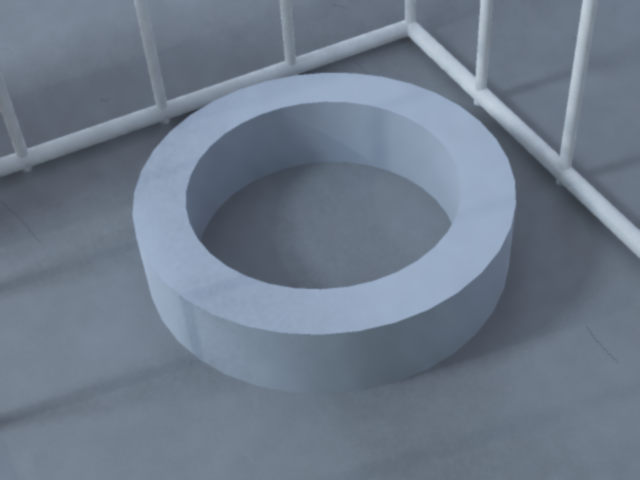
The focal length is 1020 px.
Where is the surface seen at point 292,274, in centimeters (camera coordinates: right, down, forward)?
(-0.8, 1.0, 29.2)

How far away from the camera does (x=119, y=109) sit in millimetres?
350

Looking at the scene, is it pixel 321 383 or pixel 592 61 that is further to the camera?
pixel 592 61

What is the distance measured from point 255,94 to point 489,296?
0.098 metres

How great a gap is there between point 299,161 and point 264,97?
0.025 m

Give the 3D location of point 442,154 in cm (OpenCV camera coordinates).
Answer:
(3.5, -2.5, 29.4)

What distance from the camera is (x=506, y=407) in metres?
0.256

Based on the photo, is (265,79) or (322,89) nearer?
(322,89)

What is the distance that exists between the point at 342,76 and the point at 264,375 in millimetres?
104

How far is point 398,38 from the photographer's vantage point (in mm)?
367

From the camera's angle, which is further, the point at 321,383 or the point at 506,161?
the point at 506,161

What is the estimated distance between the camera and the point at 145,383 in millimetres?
267

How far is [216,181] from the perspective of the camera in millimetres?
306

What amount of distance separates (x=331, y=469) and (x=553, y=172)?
0.120 m

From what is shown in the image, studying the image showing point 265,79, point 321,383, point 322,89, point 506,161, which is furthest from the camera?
point 265,79

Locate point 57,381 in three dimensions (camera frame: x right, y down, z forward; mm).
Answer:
(-69, 37, 269)

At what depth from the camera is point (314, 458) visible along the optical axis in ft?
0.815

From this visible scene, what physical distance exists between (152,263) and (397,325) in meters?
0.066

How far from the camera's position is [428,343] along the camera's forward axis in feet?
0.846

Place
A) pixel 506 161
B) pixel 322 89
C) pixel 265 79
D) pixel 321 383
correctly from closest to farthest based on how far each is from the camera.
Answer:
pixel 321 383
pixel 506 161
pixel 322 89
pixel 265 79

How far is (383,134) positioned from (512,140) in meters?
0.046

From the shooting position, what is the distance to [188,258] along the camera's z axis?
0.265 m

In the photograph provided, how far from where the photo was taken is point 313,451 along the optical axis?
25.0cm
